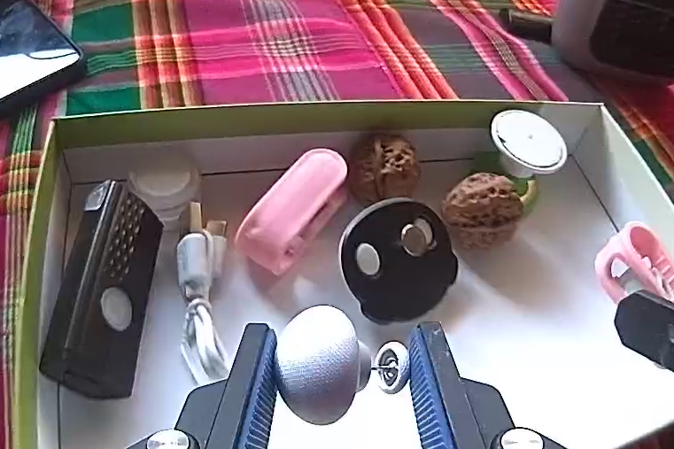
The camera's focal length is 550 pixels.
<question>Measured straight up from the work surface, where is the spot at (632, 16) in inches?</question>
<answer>about 2.1 in</answer>
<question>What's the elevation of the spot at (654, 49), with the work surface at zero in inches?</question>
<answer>about 1.4 in</answer>
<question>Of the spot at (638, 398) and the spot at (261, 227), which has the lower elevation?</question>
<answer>the spot at (638, 398)</answer>
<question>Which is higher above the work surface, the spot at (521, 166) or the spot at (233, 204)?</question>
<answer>the spot at (521, 166)</answer>
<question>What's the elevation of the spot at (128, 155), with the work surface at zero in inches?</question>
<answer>about 0.7 in</answer>
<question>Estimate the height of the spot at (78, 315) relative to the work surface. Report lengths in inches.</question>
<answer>about 1.2 in</answer>
